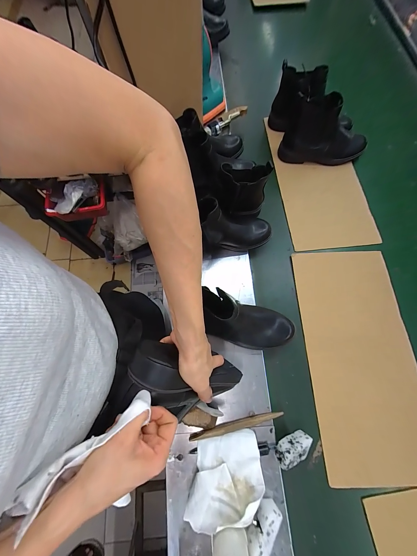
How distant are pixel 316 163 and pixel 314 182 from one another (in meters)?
0.066

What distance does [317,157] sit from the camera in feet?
2.287

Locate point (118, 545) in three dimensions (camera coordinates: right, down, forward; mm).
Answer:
(-417, 1241, 1002)

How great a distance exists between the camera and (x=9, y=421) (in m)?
0.140

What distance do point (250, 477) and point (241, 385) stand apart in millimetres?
156

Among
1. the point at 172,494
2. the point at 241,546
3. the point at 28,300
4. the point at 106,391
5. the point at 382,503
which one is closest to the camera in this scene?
the point at 28,300

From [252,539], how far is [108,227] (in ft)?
4.067

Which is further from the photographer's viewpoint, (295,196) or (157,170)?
(295,196)

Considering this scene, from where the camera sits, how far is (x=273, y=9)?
3.381 ft

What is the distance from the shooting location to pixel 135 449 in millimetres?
226

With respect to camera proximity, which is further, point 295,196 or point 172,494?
point 295,196

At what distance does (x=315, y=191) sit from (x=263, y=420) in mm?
664

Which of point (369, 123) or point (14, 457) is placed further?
point (369, 123)

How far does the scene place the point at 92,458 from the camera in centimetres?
20.8

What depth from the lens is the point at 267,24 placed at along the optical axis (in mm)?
1167

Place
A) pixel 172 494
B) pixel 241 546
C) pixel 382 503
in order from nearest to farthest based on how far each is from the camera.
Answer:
pixel 241 546, pixel 172 494, pixel 382 503

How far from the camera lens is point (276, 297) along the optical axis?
0.576m

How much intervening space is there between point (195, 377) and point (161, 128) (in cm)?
26.6

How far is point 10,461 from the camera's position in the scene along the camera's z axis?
0.142m

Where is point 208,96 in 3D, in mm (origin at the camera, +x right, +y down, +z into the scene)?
(0, -602, 715)

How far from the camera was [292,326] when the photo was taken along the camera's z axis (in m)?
0.478

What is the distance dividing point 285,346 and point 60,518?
0.464 metres

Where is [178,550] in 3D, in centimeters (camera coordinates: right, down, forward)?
(-5.6, 50.7, 40.2)
